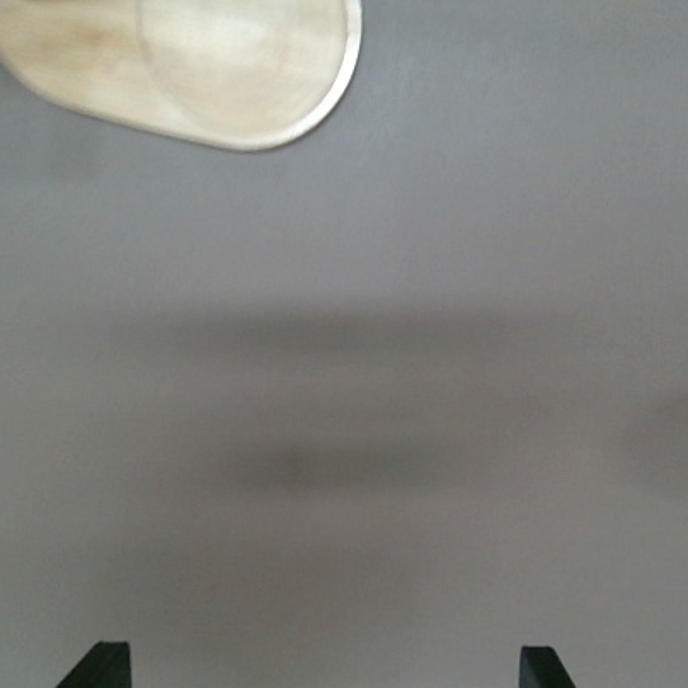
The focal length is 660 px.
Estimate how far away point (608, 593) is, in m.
0.518
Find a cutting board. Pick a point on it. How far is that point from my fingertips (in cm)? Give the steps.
Where the fingertips would meet: at (328, 658), depth ≈ 16.4 cm
Cutting board: at (237, 70), depth ≈ 38.0 cm
Forward = object depth - fingertip depth = 38.0 - 16.4 = 21.6 cm
Right of the fingertips ≈ -6.6 cm
Down from the fingertips ≈ -25.9 cm
Total distance = √(forward² + right² + down²) = √(21.6² + (-6.6)² + (-25.9)²) = 34.4 cm
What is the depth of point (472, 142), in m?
0.408
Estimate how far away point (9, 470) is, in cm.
46.3
